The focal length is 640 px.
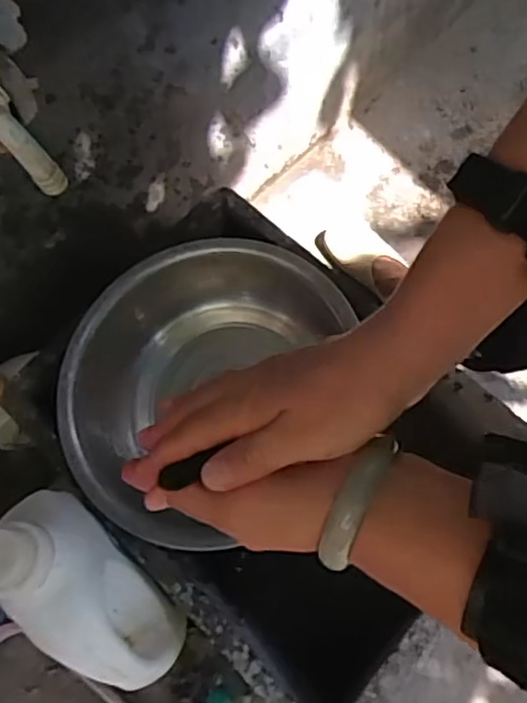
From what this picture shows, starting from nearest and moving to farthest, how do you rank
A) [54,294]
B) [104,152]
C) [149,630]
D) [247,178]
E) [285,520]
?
[285,520] → [149,630] → [104,152] → [54,294] → [247,178]

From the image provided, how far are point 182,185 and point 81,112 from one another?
328 mm

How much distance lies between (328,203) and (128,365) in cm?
66.5

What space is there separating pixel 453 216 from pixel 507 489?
0.407 ft

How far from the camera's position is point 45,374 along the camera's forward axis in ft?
3.010

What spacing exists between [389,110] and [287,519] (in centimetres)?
129.2

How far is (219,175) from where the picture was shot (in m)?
1.194

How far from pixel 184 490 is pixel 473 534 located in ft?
0.500

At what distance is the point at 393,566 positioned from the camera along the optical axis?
0.310 meters

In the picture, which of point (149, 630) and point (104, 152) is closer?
point (149, 630)

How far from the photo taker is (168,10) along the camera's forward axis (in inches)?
31.31

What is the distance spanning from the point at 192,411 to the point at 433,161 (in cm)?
120.3

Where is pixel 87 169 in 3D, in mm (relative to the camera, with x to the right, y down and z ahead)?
(-252, -262, 922)

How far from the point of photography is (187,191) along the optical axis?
3.807ft

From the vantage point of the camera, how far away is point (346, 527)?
327mm

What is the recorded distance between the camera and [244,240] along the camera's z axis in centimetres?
92.1

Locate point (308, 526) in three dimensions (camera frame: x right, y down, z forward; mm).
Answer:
(23, 86, 334)

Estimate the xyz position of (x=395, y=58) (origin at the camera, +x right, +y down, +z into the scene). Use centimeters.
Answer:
(30.4, -67.8, 140.5)

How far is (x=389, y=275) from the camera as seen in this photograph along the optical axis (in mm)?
1221

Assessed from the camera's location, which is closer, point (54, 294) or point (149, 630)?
point (149, 630)

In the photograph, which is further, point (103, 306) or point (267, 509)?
point (103, 306)

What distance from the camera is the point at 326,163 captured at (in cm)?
140.7

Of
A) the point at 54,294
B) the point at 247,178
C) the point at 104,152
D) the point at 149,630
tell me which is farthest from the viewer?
the point at 247,178
